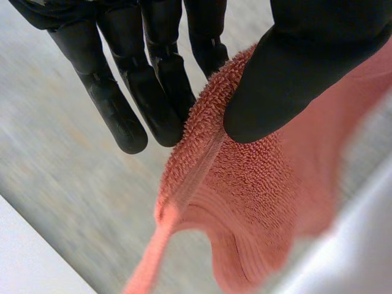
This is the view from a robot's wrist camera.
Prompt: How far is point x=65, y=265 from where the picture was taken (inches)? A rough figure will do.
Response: Somewhere near 21 in.

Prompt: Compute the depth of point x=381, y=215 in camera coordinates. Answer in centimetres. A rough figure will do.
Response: Around 46 cm.

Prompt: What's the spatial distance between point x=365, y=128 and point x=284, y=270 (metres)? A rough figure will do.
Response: My estimate is 0.39 m.

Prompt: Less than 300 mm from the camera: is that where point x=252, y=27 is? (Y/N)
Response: N.

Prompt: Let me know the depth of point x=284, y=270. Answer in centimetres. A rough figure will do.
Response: 55 cm from the camera.

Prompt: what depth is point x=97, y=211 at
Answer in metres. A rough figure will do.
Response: 0.56 m or so.

